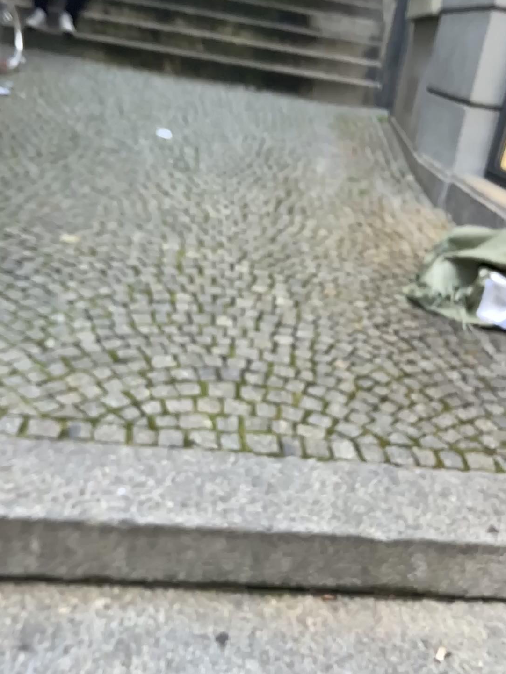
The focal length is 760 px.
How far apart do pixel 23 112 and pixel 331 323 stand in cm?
223

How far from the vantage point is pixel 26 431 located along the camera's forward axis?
4.99 feet

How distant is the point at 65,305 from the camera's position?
2.07 metres

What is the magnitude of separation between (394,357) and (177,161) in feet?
6.06

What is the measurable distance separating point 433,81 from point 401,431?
259cm

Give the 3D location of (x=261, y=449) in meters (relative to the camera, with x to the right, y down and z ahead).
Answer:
(0.02, 0.24, 1.59)

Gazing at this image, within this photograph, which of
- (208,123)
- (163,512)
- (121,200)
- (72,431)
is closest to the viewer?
(163,512)

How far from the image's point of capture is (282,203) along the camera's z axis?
10.5 ft

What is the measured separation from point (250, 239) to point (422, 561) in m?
1.62

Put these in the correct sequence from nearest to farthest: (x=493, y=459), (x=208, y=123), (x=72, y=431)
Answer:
(x=72, y=431) → (x=493, y=459) → (x=208, y=123)

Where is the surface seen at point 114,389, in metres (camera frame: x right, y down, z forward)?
(-0.31, 0.12, 1.71)

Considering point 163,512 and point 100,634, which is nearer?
point 100,634

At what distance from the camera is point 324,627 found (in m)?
1.34

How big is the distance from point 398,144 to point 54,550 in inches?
140

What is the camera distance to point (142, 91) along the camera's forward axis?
174 inches

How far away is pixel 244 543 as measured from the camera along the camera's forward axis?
135 centimetres

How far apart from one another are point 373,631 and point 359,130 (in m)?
3.58

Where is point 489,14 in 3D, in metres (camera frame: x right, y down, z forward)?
(1.07, -1.45, 3.42)

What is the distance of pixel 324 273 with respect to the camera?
2572 mm

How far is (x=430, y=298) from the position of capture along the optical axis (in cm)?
242

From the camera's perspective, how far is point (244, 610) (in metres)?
1.36

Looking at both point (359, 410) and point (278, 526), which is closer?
point (278, 526)
